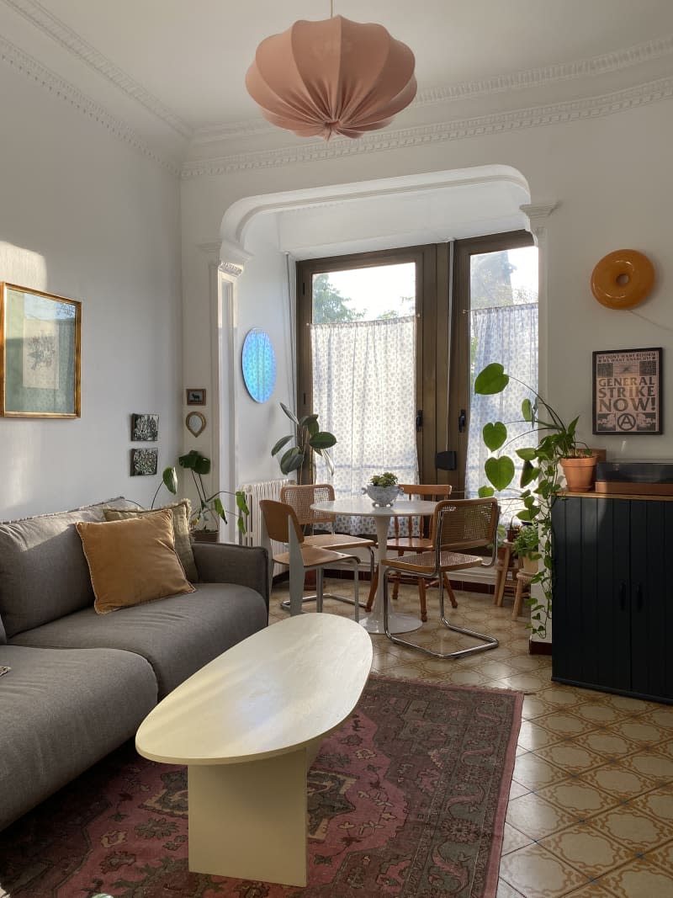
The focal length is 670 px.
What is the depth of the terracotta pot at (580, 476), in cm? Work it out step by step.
Edges: (579, 456), (579, 493)
Real size ≈ 18.5 cm
Size in the image = 493 − 456 = 37 px
Distance = focal length × real size / size in the image = 670 × 18.5 / 37 = 335.0 cm
